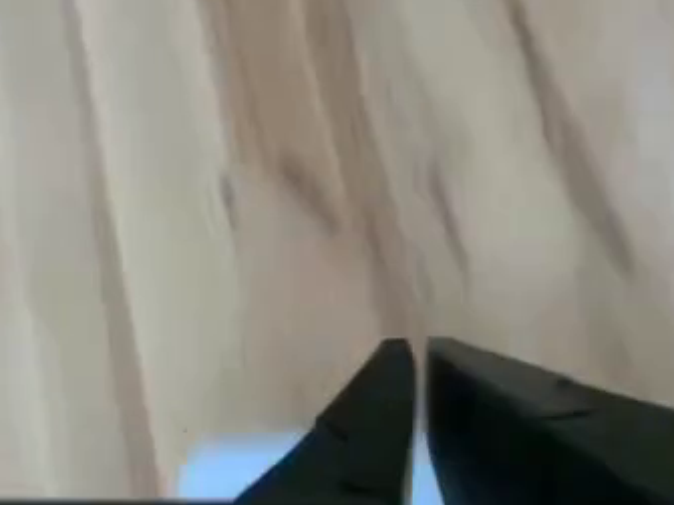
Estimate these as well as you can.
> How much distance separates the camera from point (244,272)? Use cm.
22.1 cm.
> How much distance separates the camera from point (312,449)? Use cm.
6.7 cm.
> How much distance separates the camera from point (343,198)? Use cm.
21.1 cm.
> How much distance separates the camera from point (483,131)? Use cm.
19.8 cm.
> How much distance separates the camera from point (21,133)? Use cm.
26.0 cm.
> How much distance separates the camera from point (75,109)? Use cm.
25.1 cm.
